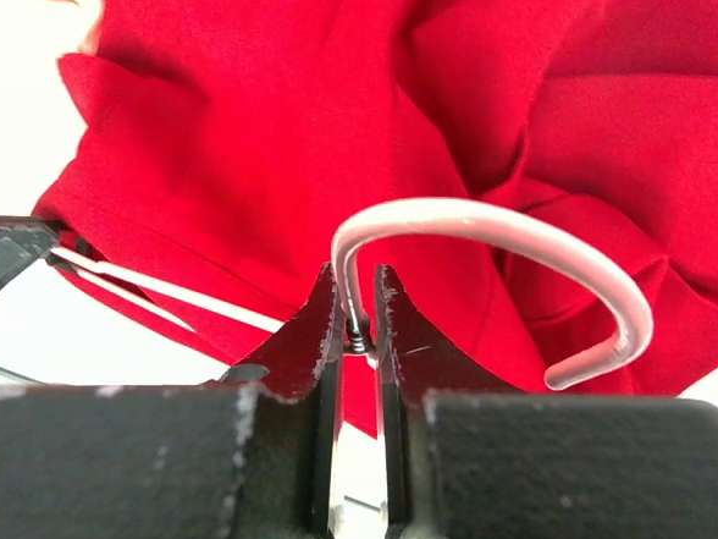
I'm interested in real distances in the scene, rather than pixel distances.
Q1. Work out how far the spot at [128, 268] is from the spot at [414, 148].
A1. about 17.0 centimeters

Q2. Work out how far the spot at [6, 3] is from the spot at [83, 159].
A2. about 8.5 centimeters

Q3. Work out how far the spot at [263, 285] is from the spot at [646, 227].
A3. about 18.6 centimeters

Q4. The spot at [414, 148] and the spot at [263, 285]: which is further from the camera?
A4. the spot at [263, 285]

Q5. Estimate the camera's range to the spot at [646, 227].
A5. about 20.9 centimeters

